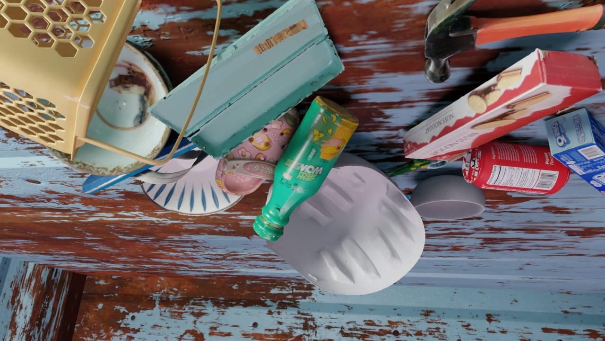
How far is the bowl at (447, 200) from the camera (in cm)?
83.2
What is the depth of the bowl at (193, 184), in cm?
73.0
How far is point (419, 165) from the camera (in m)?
0.78
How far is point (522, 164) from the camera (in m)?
0.64
